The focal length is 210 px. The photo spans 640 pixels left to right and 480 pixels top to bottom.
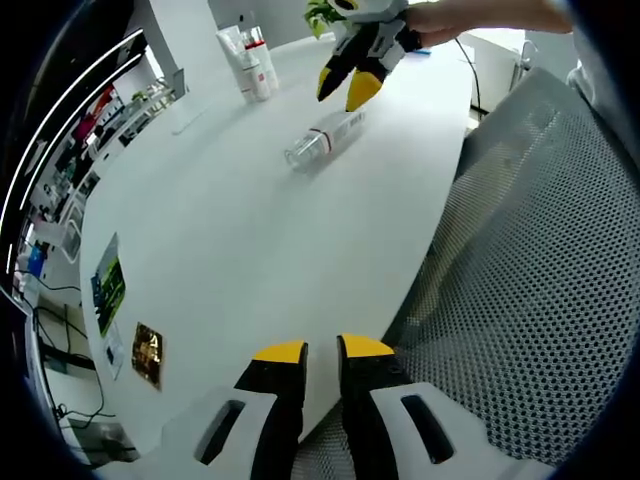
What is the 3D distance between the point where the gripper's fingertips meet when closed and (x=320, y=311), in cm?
2.2

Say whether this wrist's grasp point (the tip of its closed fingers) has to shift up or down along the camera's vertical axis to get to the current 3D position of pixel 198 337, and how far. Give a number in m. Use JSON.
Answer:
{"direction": "down", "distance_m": 0.034}

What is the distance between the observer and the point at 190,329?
0.495 feet

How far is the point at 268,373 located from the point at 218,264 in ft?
0.44

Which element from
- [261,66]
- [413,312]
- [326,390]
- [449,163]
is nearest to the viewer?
[326,390]

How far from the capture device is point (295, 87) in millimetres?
365

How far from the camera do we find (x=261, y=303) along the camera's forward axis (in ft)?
0.51

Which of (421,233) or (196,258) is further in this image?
(196,258)

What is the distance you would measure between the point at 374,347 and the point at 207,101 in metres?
0.71

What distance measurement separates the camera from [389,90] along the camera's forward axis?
301 millimetres

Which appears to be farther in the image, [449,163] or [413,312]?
[449,163]

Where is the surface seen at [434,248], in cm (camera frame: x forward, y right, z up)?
(15.8, 9.1, -0.7)

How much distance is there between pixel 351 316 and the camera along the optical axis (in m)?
0.14

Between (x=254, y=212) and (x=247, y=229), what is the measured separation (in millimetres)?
20

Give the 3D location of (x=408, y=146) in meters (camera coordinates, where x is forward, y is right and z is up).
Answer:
(0.216, 0.098, 0.108)

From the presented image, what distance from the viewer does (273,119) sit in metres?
0.29

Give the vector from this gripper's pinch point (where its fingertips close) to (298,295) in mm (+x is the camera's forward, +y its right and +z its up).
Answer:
(30, -17, 9)

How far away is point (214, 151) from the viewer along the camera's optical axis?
0.28 metres

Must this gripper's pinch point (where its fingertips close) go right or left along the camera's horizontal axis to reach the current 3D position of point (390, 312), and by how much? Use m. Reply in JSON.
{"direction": "right", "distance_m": 0.049}

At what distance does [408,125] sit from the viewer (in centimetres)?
23.7

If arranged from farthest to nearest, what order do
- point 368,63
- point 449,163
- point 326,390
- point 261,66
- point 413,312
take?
point 261,66
point 449,163
point 368,63
point 413,312
point 326,390

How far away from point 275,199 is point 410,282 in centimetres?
14.5

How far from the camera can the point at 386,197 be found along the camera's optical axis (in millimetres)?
185

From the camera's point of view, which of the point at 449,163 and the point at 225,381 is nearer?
the point at 225,381

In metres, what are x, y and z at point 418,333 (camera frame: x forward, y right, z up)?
(0.130, 0.067, -0.067)

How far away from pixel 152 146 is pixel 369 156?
0.59 metres

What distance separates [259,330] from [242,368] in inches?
1.38
